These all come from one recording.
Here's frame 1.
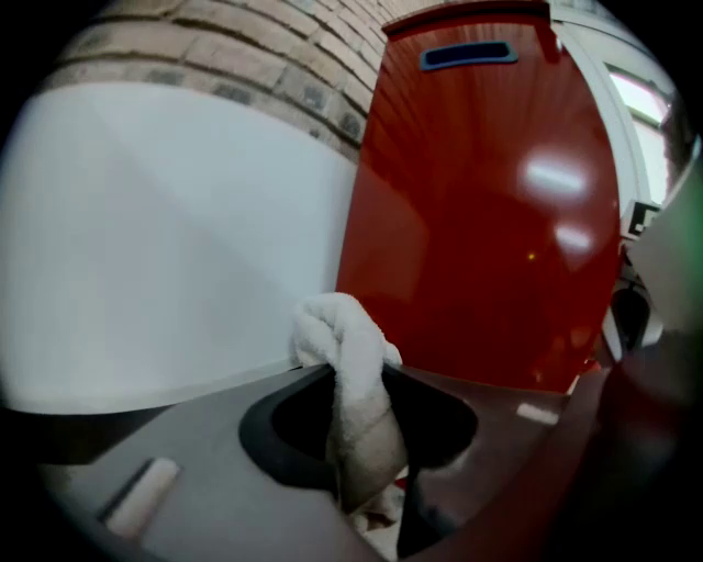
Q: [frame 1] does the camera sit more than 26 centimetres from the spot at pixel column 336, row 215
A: No
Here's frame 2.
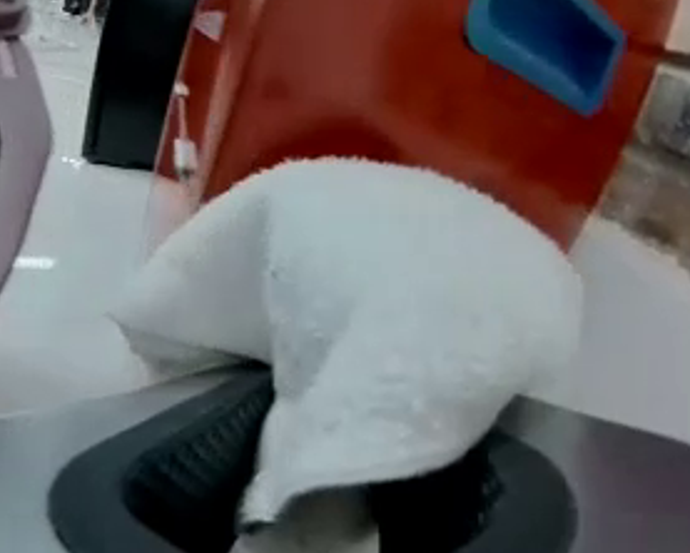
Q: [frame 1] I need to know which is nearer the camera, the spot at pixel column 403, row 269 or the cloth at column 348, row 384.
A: The cloth at column 348, row 384
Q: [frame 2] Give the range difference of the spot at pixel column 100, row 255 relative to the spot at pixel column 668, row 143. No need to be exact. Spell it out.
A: Thirty-three centimetres
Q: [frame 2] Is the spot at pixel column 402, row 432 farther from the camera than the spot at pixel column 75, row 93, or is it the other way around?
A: The spot at pixel column 75, row 93
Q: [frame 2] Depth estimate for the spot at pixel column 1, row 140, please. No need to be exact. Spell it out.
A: Nine centimetres
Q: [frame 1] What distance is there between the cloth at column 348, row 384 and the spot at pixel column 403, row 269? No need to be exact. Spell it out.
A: Eight centimetres
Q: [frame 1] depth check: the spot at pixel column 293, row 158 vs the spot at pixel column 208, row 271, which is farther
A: The spot at pixel column 293, row 158
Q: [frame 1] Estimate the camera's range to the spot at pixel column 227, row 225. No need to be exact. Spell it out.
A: Twelve centimetres
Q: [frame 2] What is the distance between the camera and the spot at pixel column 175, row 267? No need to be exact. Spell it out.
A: Ten centimetres
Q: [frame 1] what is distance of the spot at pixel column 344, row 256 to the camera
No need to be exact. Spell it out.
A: Fifteen centimetres
